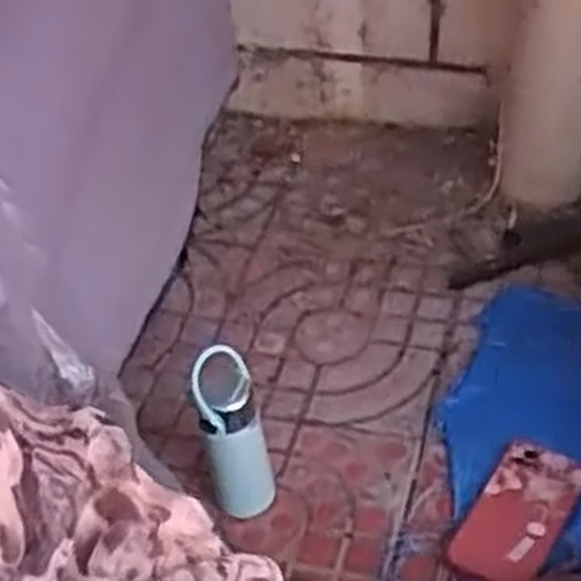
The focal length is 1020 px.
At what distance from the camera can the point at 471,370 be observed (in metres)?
1.095

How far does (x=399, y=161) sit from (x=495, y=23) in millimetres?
240

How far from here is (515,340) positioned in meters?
1.121

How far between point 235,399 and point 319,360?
26.4cm

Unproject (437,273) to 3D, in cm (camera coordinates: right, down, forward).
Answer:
(18.2, -2.1, 125.1)

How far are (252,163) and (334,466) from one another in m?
0.610

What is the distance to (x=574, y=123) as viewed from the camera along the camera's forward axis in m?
1.364

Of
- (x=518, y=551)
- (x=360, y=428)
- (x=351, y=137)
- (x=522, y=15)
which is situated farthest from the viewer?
(x=351, y=137)

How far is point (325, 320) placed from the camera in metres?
1.197

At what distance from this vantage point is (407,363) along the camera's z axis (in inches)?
44.22

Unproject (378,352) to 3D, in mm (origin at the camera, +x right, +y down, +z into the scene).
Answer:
(99, 70, 1143)

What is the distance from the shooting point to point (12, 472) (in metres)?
0.294

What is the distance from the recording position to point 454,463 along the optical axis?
1.000m

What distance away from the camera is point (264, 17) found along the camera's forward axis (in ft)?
5.056

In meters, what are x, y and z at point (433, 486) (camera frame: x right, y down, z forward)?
(0.137, 0.188, 0.978)

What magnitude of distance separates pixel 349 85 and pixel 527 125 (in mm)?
289

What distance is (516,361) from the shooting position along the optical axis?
1.099m

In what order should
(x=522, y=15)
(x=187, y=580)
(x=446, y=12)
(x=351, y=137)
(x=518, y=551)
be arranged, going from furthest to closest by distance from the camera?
1. (x=351, y=137)
2. (x=446, y=12)
3. (x=522, y=15)
4. (x=518, y=551)
5. (x=187, y=580)

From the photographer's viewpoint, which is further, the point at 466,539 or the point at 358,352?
the point at 358,352

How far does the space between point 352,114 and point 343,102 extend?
0.080ft

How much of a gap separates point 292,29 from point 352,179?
0.266 m

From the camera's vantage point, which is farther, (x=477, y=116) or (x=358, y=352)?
(x=477, y=116)

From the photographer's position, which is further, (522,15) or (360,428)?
(522,15)
